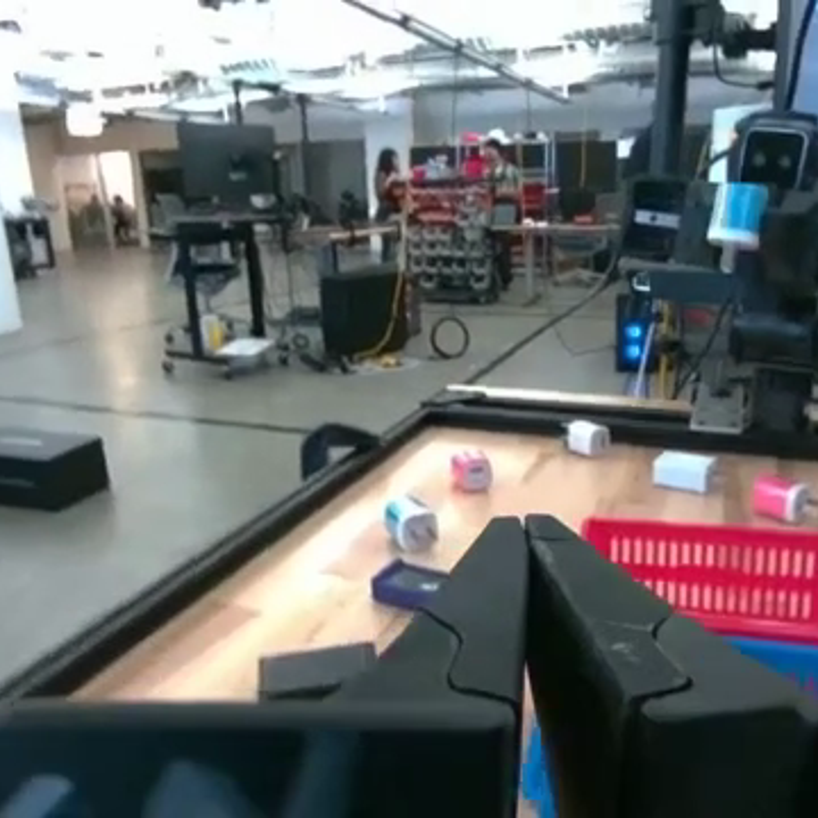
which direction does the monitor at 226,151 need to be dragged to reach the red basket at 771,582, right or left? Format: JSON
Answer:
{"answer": "right"}
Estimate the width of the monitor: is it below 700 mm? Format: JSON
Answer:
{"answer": true}
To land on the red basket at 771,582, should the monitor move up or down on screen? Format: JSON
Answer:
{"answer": "down"}
